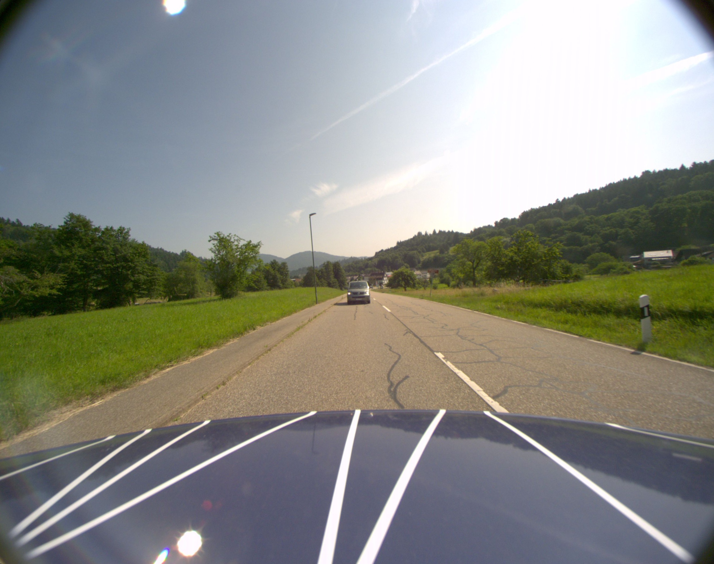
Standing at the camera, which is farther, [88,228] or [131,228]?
[131,228]

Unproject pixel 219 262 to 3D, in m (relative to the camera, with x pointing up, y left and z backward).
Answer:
(1.97, 12.26, -22.18)

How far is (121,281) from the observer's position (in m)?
42.4

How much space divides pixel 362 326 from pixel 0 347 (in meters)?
11.6

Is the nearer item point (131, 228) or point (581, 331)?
point (581, 331)

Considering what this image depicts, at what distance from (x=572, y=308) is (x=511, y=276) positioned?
27798mm

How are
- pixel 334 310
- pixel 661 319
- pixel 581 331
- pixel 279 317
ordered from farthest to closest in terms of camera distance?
pixel 334 310 > pixel 279 317 > pixel 581 331 > pixel 661 319

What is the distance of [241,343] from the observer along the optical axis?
7.27 metres

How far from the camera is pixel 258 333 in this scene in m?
8.94

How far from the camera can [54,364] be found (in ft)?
17.2

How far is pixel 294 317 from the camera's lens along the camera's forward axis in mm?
13146

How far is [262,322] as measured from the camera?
10253 mm

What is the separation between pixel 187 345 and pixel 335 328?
4687mm

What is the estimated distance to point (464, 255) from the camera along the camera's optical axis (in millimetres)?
47398

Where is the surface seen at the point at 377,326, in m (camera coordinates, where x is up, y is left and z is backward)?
(-1.59, -0.72, -9.58)

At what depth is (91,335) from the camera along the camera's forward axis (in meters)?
8.74

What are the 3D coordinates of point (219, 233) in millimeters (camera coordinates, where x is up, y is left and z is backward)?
(4888, 13373, -24157)

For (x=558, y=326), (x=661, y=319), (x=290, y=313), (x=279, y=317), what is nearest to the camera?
(x=661, y=319)

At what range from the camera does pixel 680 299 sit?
6.59 meters

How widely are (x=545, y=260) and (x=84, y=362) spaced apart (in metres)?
40.0

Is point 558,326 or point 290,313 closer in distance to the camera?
point 558,326

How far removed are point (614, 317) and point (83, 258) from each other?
213 feet

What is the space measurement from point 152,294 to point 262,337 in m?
53.4
